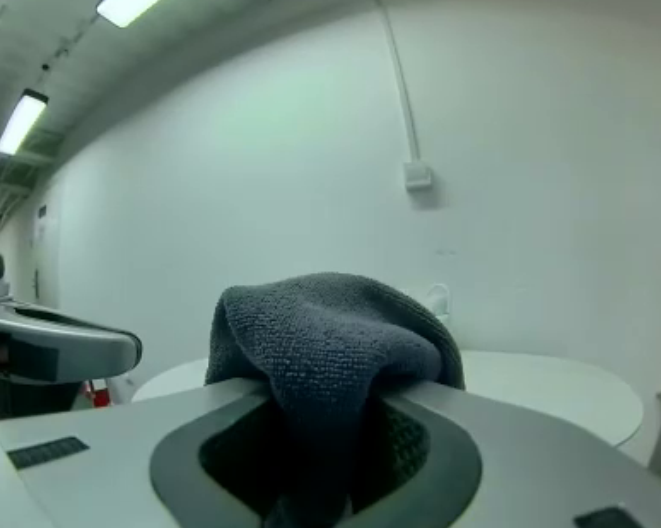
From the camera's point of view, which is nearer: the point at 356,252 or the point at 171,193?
point at 356,252
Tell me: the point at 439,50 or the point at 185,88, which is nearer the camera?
point at 439,50
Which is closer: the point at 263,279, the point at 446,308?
point at 446,308
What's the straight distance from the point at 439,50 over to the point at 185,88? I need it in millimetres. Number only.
1386
